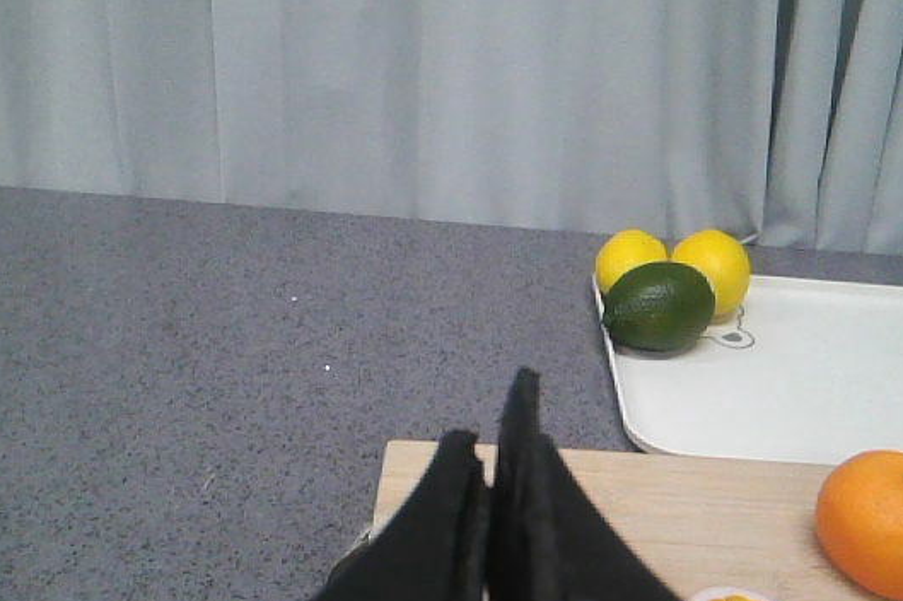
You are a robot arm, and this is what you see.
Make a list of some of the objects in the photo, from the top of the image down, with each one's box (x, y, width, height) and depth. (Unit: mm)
- yellow lemon: [596, 229, 73, 65]; 665 mm
- yellow lemon: [671, 229, 80, 90]; 648 mm
- dark green avocado: [603, 261, 112, 91]; 592 mm

